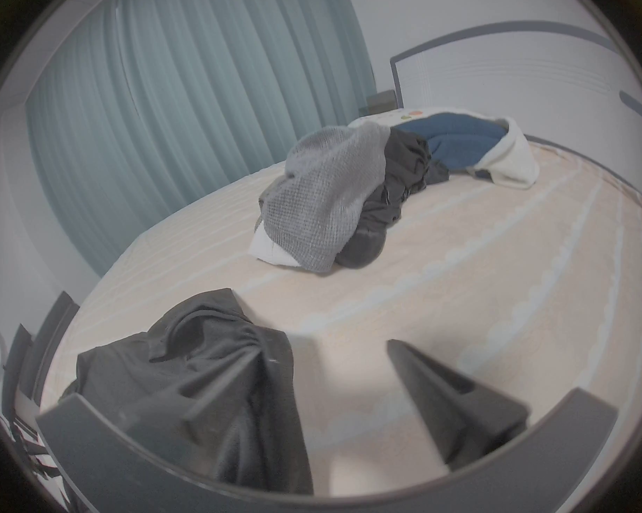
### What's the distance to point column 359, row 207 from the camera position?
Approx. 166 mm.

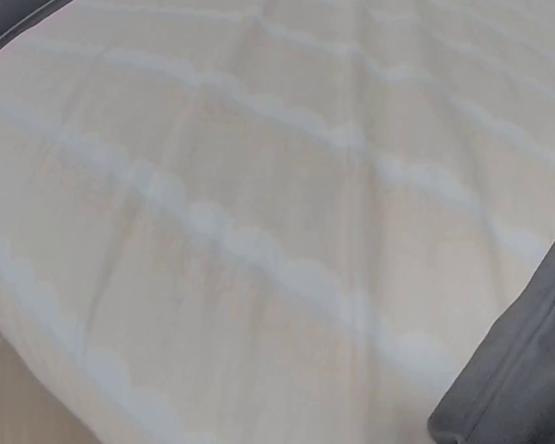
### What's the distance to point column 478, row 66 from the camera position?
Approx. 217 mm.

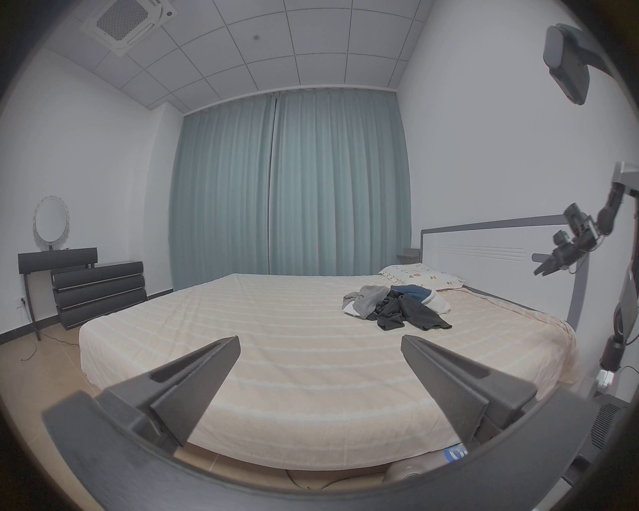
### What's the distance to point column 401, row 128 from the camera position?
Approx. 1816 mm.

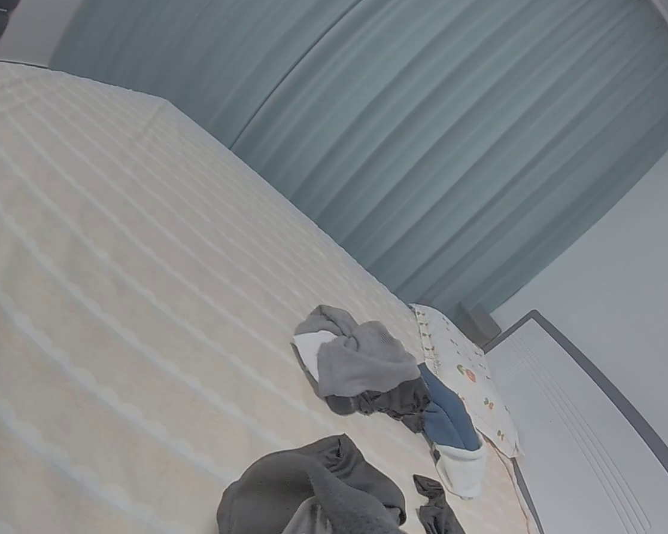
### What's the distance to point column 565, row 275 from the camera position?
Approx. 1416 mm.

